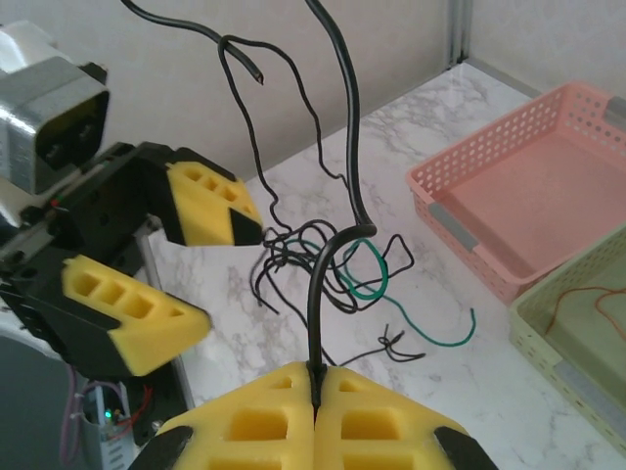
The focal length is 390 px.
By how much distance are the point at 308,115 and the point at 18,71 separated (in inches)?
25.73

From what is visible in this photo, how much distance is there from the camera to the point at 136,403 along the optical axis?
0.502 metres

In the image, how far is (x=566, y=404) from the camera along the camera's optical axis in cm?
39.2

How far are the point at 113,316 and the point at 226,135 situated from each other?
1.968ft

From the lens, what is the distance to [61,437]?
0.509 meters

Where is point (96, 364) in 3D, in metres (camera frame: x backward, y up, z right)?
(-0.171, -0.057, -0.097)

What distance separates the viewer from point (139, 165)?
0.219 meters

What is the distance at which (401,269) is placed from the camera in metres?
0.529

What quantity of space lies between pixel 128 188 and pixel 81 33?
0.430 metres

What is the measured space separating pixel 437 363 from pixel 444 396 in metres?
0.036

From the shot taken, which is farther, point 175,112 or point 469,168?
point 175,112

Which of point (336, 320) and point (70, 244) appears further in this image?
point (336, 320)

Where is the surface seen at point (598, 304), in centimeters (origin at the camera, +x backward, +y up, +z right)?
(-43.5, -7.5, 32.4)

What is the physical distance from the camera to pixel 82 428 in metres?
0.515

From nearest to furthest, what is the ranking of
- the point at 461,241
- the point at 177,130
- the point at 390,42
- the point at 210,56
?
the point at 461,241 → the point at 210,56 → the point at 177,130 → the point at 390,42

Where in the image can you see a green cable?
[384, 281]

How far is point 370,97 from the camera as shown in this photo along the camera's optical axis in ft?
2.634

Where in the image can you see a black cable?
[354,176]

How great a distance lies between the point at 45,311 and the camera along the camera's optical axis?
15.5cm
